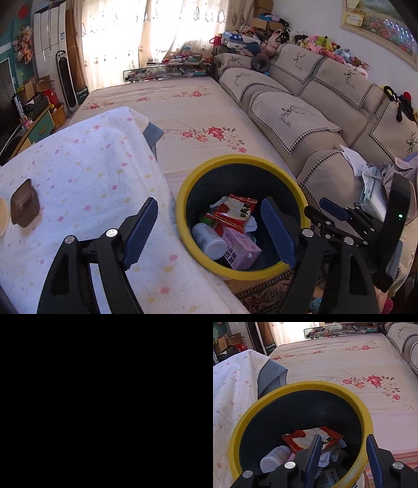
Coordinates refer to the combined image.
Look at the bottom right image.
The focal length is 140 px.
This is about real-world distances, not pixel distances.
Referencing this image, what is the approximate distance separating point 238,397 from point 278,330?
273.8 centimetres

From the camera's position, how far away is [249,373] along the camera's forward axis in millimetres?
332

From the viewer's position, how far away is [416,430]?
612mm

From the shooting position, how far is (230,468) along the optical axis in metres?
0.175

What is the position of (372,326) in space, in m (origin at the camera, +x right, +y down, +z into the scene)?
(0.849, -1.263, 1.908)

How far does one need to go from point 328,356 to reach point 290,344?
3.596 ft

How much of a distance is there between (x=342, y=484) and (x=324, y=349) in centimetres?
177.9

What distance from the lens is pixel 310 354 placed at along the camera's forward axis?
66.72 inches

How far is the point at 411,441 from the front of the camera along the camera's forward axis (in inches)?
22.75

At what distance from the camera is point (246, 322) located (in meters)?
1.873

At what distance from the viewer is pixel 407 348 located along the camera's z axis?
3.293 feet

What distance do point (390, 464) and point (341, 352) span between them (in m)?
1.626

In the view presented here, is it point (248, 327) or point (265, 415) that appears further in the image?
point (248, 327)

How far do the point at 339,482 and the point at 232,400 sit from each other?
26.6 cm

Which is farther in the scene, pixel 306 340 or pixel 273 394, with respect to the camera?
pixel 306 340

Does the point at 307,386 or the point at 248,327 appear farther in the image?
the point at 248,327

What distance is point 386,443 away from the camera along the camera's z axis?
619 millimetres

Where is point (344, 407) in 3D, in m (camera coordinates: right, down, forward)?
(0.050, 0.004, 0.244)

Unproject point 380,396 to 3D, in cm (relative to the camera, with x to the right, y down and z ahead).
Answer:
(42.9, -5.8, 87.5)

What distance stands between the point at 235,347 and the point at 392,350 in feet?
7.543

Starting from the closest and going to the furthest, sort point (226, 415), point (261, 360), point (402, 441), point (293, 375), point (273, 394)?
point (226, 415) < point (273, 394) < point (261, 360) < point (402, 441) < point (293, 375)

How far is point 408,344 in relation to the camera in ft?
3.222

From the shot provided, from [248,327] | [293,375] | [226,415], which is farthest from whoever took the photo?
[248,327]
